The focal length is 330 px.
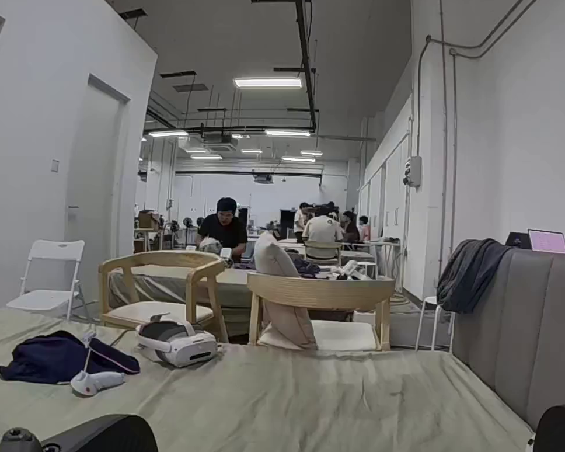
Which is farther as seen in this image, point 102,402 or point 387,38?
point 387,38

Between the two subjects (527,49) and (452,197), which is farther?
(452,197)

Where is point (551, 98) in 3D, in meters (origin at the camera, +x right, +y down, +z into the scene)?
(2.081, -1.089, 1.932)

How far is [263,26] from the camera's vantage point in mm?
5989

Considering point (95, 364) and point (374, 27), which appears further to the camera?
point (374, 27)

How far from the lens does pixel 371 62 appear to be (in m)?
6.474

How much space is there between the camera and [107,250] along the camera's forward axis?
3486 millimetres

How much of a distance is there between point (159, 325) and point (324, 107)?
25.672 ft

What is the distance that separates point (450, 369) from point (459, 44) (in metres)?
4.090

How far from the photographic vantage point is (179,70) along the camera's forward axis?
25.158 feet

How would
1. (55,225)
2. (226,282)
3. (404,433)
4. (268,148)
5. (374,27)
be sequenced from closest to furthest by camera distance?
(404,433) → (226,282) → (55,225) → (374,27) → (268,148)

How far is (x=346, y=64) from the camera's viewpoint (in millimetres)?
6754

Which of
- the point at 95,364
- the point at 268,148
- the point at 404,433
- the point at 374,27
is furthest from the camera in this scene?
the point at 268,148

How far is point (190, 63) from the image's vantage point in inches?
289.74

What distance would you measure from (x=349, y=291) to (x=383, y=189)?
5.517 metres

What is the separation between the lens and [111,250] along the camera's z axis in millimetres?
3528

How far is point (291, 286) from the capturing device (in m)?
1.034

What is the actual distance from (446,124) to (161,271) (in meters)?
3.345

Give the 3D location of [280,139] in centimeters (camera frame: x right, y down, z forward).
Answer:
(-8.3, -196.5, 748.2)

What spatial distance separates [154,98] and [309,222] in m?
6.269

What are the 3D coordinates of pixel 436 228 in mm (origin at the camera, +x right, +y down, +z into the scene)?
(1728, 7, 3470)

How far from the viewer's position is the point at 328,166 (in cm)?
728.2

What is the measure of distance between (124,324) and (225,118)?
7552 mm
